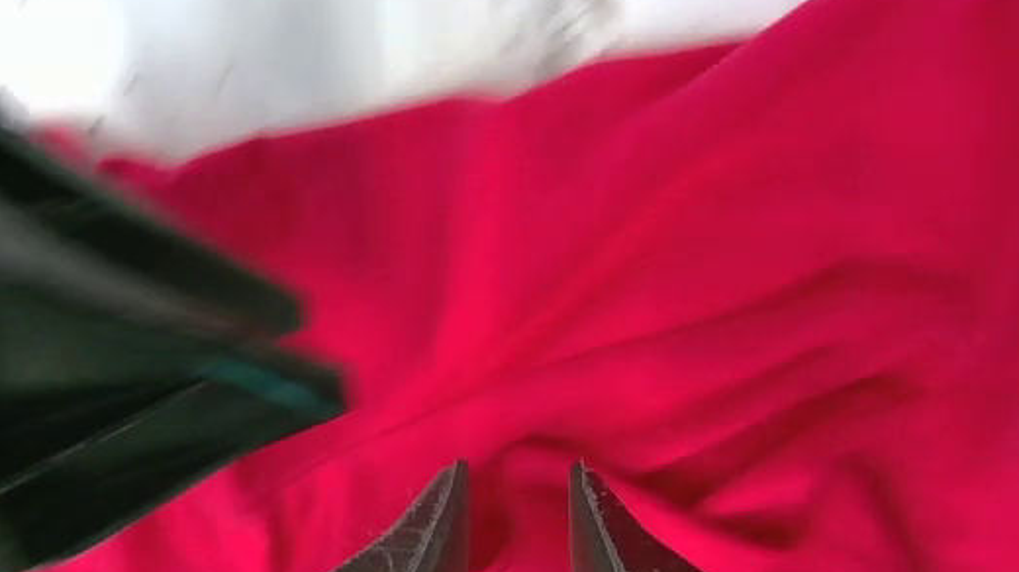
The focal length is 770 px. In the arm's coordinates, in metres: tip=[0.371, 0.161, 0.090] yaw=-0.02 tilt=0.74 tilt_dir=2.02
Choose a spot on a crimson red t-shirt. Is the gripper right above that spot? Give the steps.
Crimson red t-shirt: pixel (794, 279)
Spot straight below the gripper: (609, 409)
Offset right in the picture ≈ 0.045 m
Offset up in the picture ≈ 0.035 m
Picture right, in the arm's axes = (cos(yaw), sin(yaw)) = (cos(-0.02), sin(-0.02)) = (1.000, -0.020)
Picture up, in the arm's axes = (-sin(yaw), cos(yaw)) = (0.020, 1.000)
Move = offset right × picture right + offset up × picture up = 0.045 × (1.000, -0.020) + 0.035 × (0.020, 1.000) = (0.046, 0.034) m
Goal = tip + move = (0.371, 0.161) + (0.046, 0.034) = (0.417, 0.195) m
Distance to move = √(0.046² + 0.034²) = 0.057 m
Lined up (within 0.02 m)? 0.057 ≥ 0.02, so no
